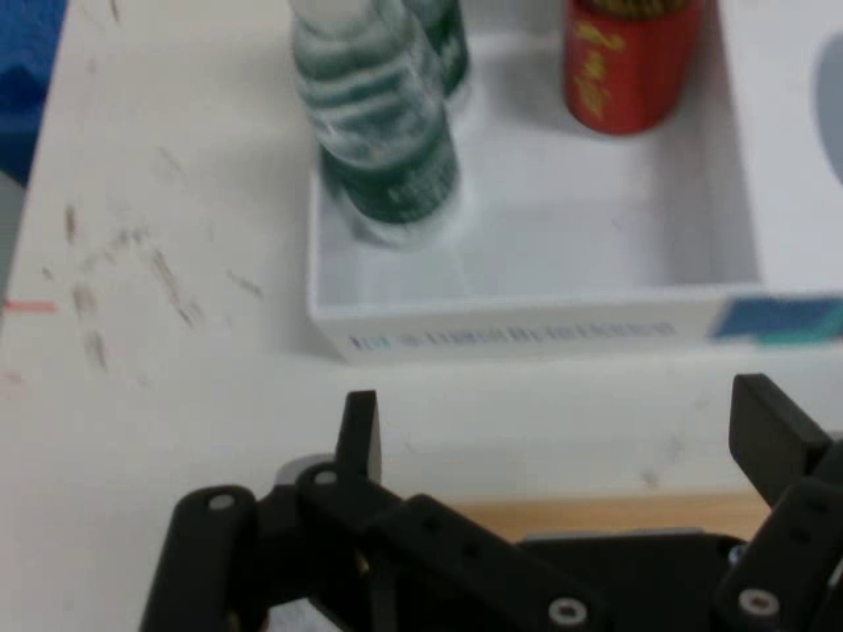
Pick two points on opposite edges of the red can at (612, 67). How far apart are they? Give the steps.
True span ≈ 6.0 cm
Endpoints: (564, 67), (688, 67)
Span in the image = 688 − 564 = 124 px
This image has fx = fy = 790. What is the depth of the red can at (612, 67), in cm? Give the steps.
Depth = focal length × true span ÷ span in the image = 790 × 6.0 ÷ 124 = 38.2 cm
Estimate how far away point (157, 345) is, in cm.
44.7
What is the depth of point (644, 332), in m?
0.373
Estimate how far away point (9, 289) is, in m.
0.475
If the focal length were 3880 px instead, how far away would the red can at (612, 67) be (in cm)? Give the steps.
Depth = focal length × true span ÷ span in the image = 3880 × 6.0 ÷ 124 = 187.7 cm
